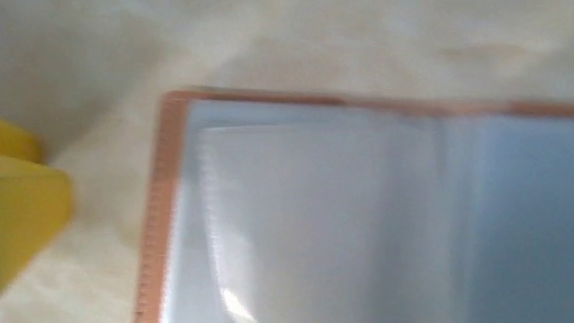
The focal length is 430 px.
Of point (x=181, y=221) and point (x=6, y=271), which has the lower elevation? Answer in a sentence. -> Of point (x=181, y=221) and point (x=6, y=271), point (x=181, y=221) is lower.
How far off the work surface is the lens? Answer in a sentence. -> The camera is 11.7 centimeters above the work surface.
